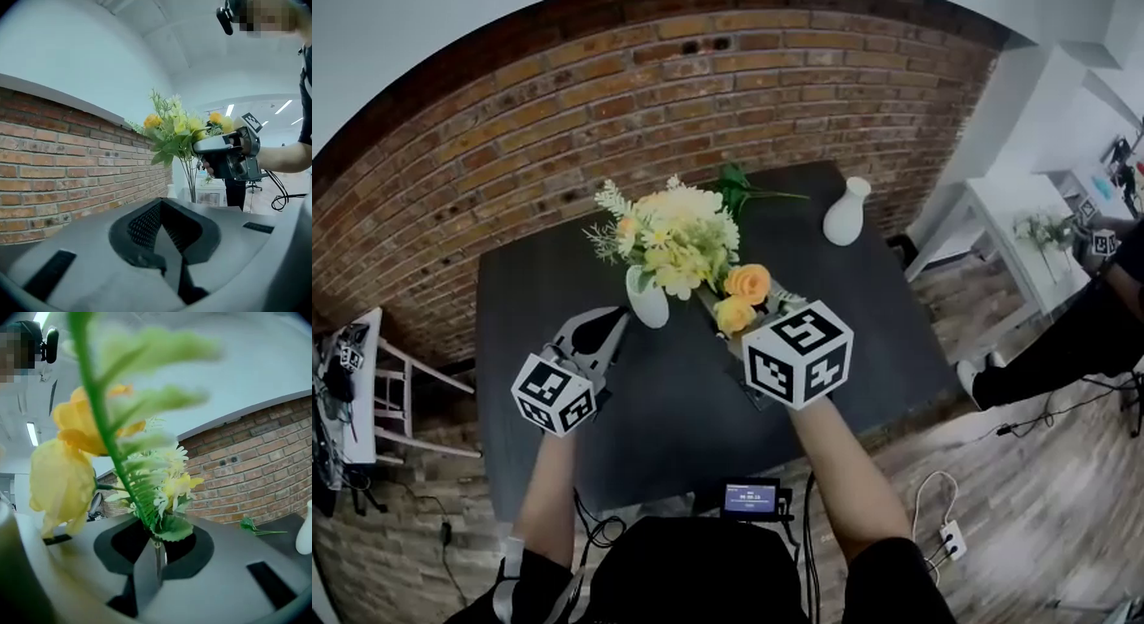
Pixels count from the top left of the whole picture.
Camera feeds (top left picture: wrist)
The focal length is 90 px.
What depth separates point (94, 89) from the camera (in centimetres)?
38.4

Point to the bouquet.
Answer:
(172, 131)

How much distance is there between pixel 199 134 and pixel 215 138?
34mm

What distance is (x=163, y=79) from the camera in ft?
4.11

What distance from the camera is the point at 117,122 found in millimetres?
620

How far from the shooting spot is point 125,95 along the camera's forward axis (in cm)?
58.6

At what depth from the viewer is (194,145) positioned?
6.69 inches

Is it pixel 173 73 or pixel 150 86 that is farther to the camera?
pixel 173 73

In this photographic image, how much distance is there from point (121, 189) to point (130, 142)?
15.83 inches

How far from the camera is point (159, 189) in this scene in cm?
112.7

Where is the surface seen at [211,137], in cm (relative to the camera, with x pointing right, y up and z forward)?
(10.9, 3.6, 15.9)

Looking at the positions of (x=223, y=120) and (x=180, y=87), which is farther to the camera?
(x=180, y=87)

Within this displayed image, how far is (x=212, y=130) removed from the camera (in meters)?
0.18

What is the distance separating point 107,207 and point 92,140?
0.46 meters

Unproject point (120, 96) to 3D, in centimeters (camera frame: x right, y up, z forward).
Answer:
(-24.5, 41.0, 54.7)

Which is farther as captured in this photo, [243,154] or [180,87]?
[180,87]

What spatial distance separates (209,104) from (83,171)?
6.471 feet

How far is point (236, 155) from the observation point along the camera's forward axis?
16.0cm
